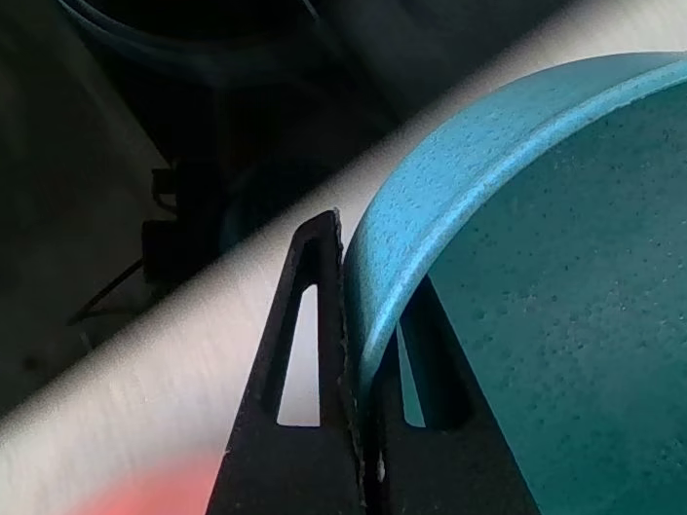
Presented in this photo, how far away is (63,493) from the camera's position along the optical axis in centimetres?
29.3

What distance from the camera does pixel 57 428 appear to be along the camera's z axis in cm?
29.0

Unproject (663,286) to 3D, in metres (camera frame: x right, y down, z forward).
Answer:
(0.086, 0.008, 0.178)

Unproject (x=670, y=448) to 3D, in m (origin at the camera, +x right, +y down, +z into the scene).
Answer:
(0.093, 0.055, 0.188)

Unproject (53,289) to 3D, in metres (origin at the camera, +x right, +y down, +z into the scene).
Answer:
(-0.136, 0.015, 0.284)

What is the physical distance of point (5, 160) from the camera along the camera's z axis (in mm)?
273

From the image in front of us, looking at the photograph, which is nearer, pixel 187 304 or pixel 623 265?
pixel 623 265

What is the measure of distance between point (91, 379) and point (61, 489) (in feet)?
0.186

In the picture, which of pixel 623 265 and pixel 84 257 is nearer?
pixel 623 265

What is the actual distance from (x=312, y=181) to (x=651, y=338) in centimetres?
16.6

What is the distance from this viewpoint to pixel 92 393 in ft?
0.957

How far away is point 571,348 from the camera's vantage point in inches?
7.08

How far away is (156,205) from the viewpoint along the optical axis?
0.289m

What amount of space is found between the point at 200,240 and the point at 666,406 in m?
0.198

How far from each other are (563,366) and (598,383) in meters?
0.013

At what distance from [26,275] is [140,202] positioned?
6.4 centimetres

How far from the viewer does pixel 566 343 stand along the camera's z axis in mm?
179

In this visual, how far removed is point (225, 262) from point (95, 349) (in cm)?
7.4

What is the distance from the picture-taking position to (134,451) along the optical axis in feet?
0.975

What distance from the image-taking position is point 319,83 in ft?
0.968

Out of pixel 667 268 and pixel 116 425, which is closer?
pixel 667 268
